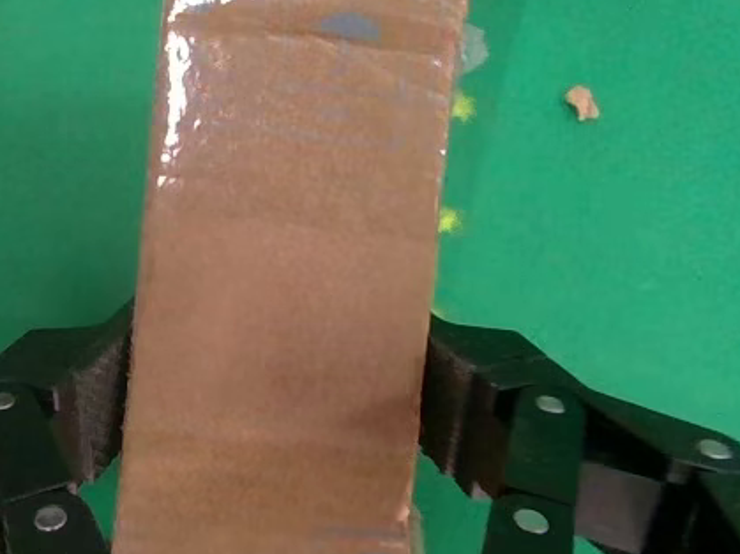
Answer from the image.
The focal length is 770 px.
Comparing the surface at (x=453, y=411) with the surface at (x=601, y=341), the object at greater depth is the surface at (x=601, y=341).
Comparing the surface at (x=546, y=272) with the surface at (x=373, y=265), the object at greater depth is the surface at (x=546, y=272).
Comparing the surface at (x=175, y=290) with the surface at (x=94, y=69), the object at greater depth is the surface at (x=94, y=69).
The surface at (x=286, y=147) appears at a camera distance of 13.1cm.
